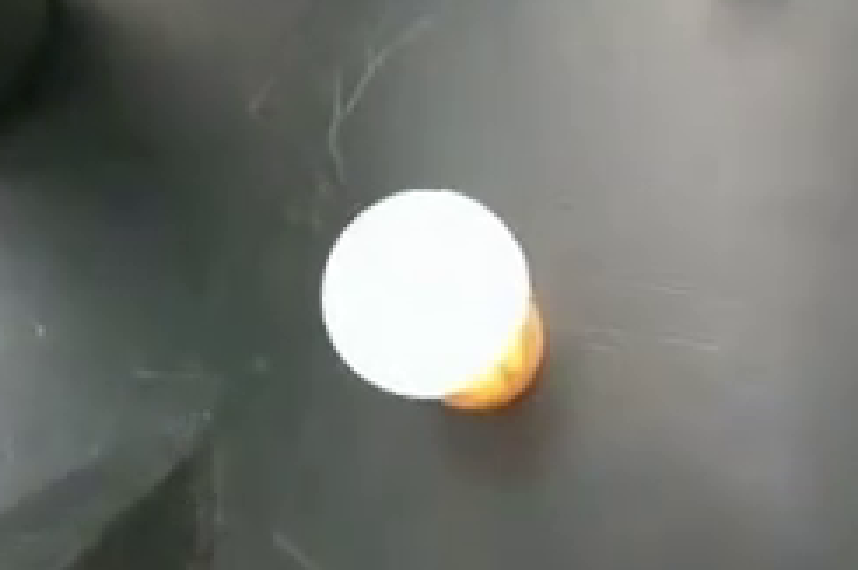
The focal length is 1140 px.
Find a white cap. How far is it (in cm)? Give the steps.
Position in the image: (436, 298)
Edges: (320, 300), (534, 300)
Size in pixels = 534 - 320 = 214 px
Real size: about 4.8 cm
Depth = focal length * real size / size in pixels = 1140 * 4.8 / 214 = 25.6 cm
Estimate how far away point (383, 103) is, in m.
0.34
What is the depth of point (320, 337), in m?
0.33
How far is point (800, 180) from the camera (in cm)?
31.4
